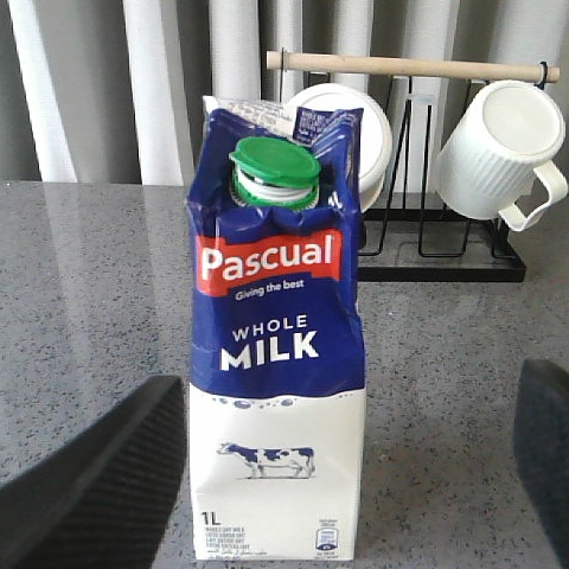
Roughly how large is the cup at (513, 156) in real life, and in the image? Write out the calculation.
Actual span: about 11.3 cm
Endpoints: (474, 219), (549, 99)
Span in pixels = sqrt((549 - 474)^2 + (219 - 99)^2) = 142 px
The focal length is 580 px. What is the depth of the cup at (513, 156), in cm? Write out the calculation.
Distance = focal length * actual span / span in pixels = 580 * 11.3 / 142 = 46.2 cm
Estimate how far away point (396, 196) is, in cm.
62.9
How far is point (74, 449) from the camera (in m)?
0.079
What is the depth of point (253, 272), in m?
0.198
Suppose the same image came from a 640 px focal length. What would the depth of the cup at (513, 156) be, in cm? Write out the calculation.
Distance = focal length * actual span / span in pixels = 640 * 11.3 / 142 = 50.9 cm
